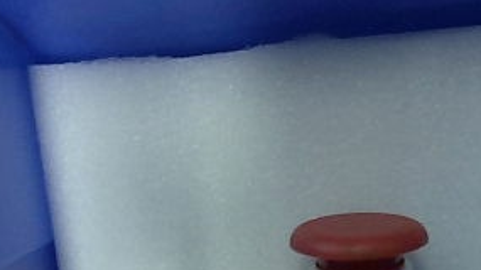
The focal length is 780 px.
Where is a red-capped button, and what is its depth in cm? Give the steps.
Position in the image: (355, 242)
Edges: (291, 243), (424, 243)
Size in pixels = 424 - 291 = 133 px
Real size ≈ 3.6 cm
Depth = focal length · real size / size in pixels = 780 · 3.6 / 133 = 21.1 cm
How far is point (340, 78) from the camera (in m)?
0.232
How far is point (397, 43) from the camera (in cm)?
23.2
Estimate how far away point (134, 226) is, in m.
0.237
